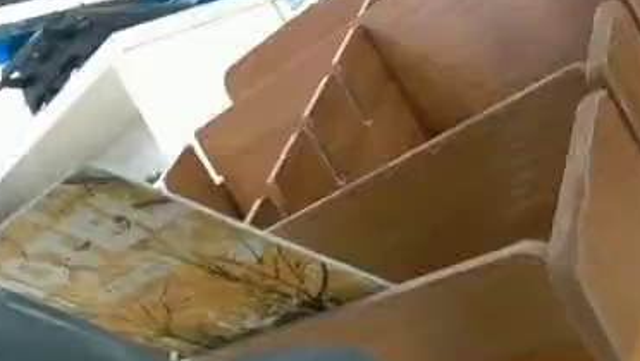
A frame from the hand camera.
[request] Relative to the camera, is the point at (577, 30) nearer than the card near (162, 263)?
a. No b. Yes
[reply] a.
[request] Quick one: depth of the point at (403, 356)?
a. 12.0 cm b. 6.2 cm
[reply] a.
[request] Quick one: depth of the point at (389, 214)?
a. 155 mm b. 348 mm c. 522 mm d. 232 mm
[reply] a.
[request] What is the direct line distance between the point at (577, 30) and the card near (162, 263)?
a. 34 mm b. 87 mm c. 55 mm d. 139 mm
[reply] d.
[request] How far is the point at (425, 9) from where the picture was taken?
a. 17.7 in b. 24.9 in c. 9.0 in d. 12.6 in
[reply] c.
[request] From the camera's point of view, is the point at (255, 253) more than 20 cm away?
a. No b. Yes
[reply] a.
